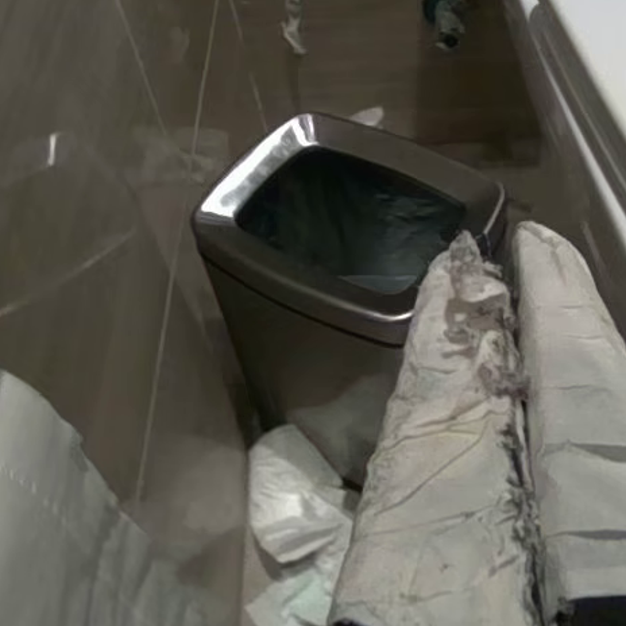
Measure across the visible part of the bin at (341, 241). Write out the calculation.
True size: about 27.8 cm
Opposite edges: (249, 393), (404, 141)
Apparent size = sqrt((404 - 249)^2 + (393 - 141)^2) = 296 px
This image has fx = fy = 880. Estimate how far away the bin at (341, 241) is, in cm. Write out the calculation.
Depth = focal length * true size / apparent size = 880 * 27.8 / 296 = 82.6 cm
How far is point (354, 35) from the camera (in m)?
1.09
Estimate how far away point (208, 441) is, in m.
0.74
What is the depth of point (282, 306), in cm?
68.2
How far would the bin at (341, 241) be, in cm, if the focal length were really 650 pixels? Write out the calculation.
Depth = focal length * true size / apparent size = 650 * 27.8 / 296 = 61.0 cm
